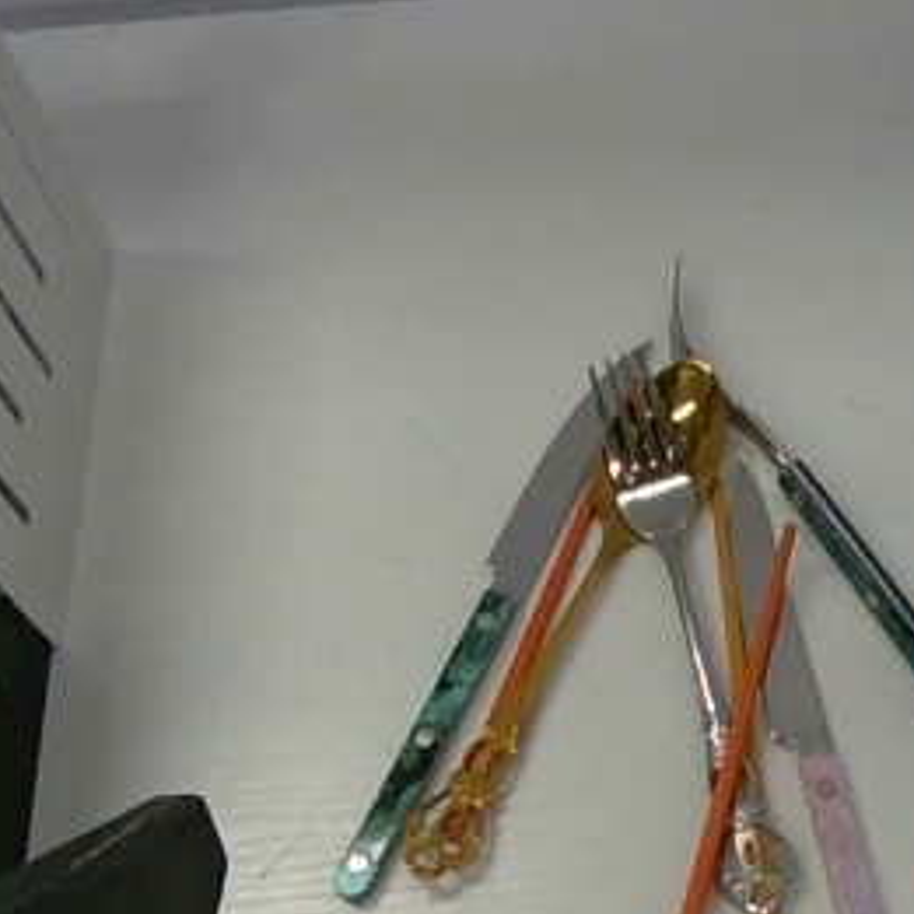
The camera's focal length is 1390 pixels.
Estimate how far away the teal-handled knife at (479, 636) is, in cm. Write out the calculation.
Real size ≈ 19.4 cm
Edges: (347, 901), (590, 415)
Size in the image = √((590 - 347)² + (901 - 415)²) = 543 px
Depth = focal length · real size / size in the image = 1390 · 19.4 / 543 = 49.7 cm
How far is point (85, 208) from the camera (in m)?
0.532
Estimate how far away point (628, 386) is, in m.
0.507
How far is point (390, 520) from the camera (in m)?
0.495
